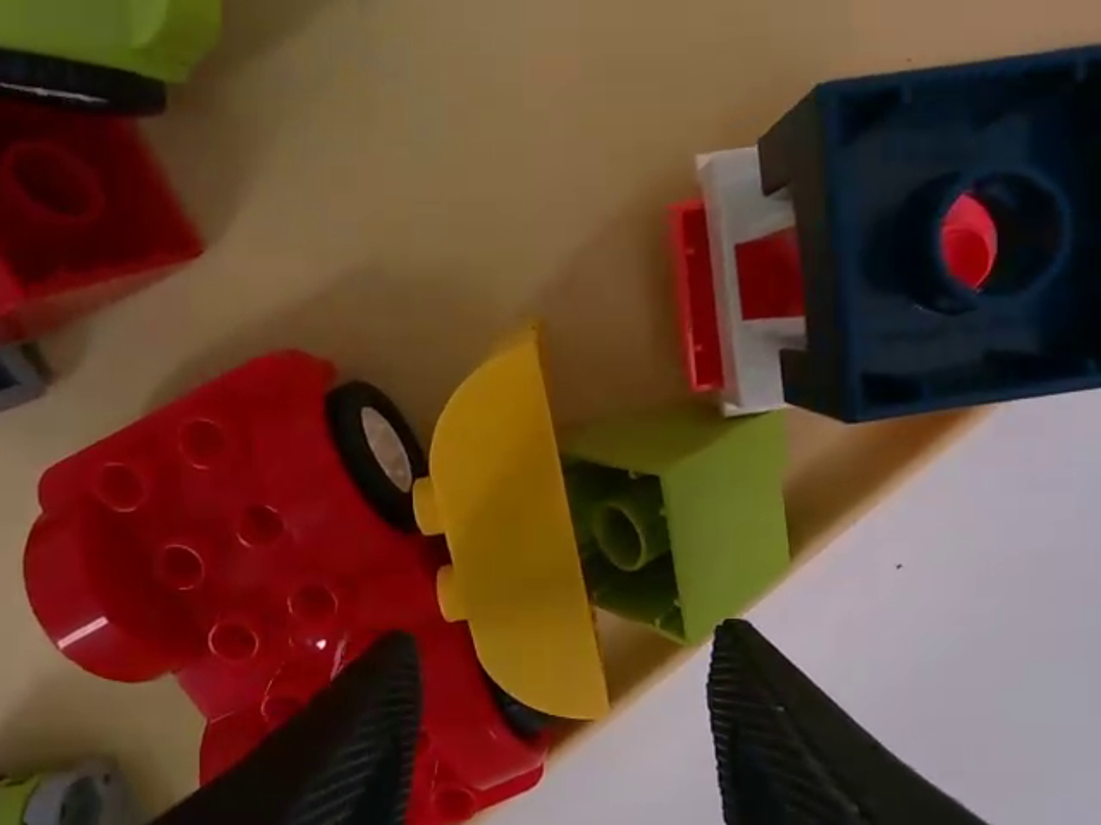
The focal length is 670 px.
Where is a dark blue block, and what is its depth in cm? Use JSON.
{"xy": [835, 258], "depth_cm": 6.6}
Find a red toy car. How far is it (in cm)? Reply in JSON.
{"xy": [260, 535], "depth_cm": 10.9}
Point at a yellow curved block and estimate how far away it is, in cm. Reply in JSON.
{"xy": [518, 550], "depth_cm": 10.5}
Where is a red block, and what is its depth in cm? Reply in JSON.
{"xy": [78, 207], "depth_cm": 10.6}
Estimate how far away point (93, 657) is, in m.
0.11
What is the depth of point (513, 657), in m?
0.11
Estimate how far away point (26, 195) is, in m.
0.10
